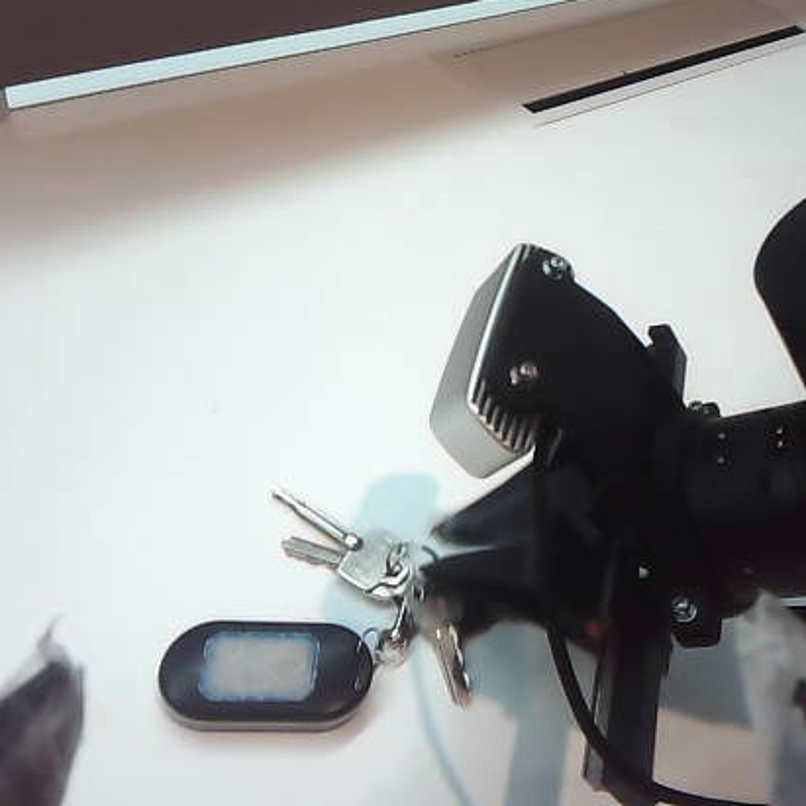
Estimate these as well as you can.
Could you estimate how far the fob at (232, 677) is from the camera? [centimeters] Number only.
29.2
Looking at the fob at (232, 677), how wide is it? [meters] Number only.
0.034
